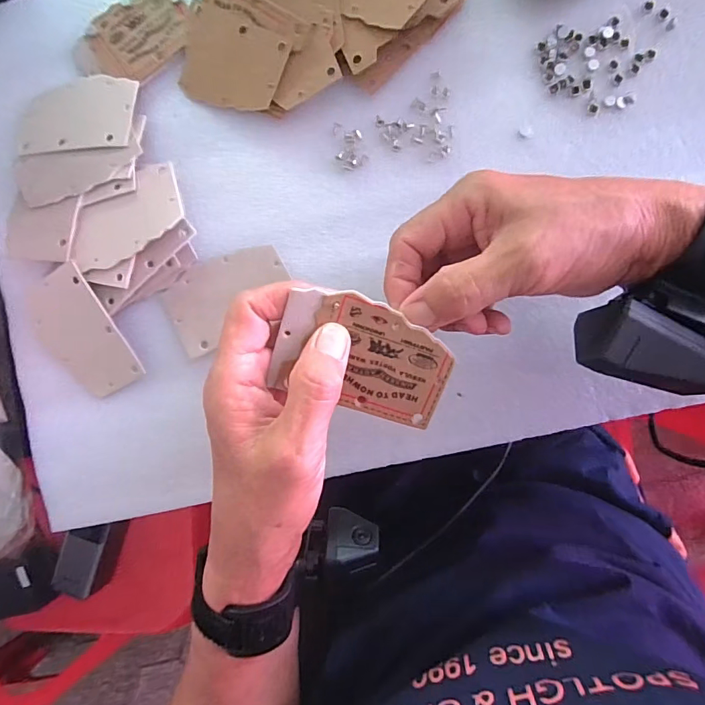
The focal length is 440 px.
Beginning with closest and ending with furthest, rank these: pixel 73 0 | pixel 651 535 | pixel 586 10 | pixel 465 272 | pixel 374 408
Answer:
pixel 465 272
pixel 374 408
pixel 586 10
pixel 73 0
pixel 651 535

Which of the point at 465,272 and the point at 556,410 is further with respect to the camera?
the point at 556,410

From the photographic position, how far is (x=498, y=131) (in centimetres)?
28.2

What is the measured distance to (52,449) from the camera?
0.307 m

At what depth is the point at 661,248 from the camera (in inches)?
7.45

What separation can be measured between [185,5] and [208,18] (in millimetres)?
23

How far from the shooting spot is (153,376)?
30.1 centimetres

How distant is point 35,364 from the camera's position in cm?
30.9

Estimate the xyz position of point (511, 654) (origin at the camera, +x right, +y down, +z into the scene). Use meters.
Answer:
(0.083, 0.157, 0.231)

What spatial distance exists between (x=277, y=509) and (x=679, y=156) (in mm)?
312

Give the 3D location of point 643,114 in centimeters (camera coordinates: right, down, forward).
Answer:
(18.1, -14.8, 27.5)

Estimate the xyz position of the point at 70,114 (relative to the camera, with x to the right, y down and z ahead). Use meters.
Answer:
(-0.191, -0.161, 0.300)

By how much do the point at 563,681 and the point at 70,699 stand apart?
143.2cm

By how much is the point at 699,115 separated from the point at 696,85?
1.8 cm

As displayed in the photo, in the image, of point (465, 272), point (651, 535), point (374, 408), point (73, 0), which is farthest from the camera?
point (651, 535)

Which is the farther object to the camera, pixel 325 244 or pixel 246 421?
pixel 325 244

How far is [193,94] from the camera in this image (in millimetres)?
298

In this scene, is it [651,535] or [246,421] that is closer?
[246,421]

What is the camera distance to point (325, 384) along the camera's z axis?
0.615 ft

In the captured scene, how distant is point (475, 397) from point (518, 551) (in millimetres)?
121

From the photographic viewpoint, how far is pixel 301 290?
0.660 feet

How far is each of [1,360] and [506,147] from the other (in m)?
0.375

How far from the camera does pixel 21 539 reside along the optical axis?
31.1 centimetres
